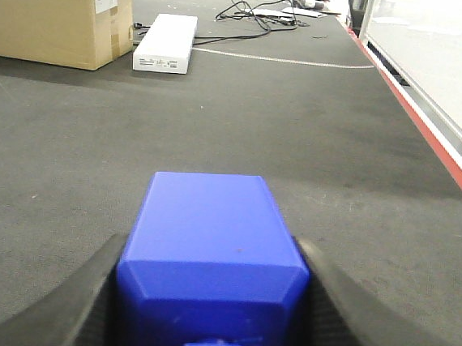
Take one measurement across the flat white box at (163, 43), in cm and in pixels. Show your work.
True size ≈ 14.2 cm
Endpoints: (140, 41), (192, 46)
Size in the image = √((192 - 140)² + (46 - 41)²) = 52 px
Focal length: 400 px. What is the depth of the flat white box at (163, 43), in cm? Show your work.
Depth = focal length × true size / size in the image = 400 × 14.2 / 52 = 109.2 cm
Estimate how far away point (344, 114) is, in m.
0.877
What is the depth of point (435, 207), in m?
0.576
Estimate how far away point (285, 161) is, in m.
0.667
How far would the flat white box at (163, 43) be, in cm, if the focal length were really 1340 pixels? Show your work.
Depth = focal length × true size / size in the image = 1340 × 14.2 / 52 = 365.9 cm
